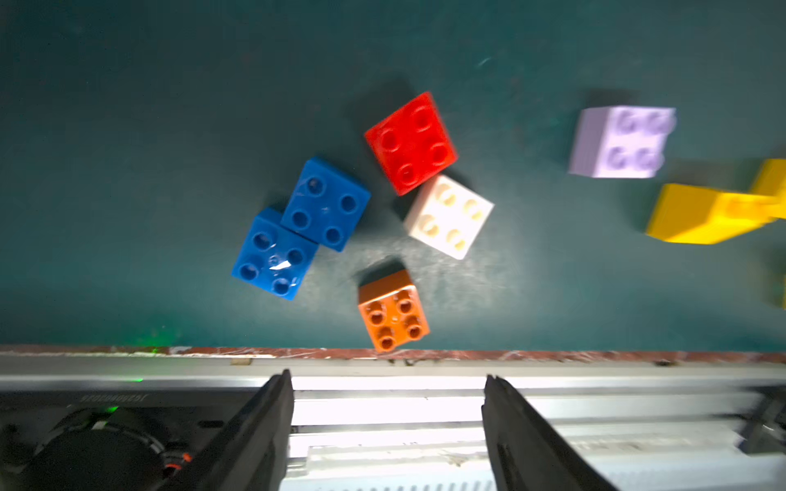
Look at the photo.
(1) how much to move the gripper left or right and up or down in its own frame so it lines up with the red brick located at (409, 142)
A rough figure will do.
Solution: Right by 1 cm, then up by 7 cm.
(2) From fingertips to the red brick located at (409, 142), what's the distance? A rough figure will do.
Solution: About 9 cm.
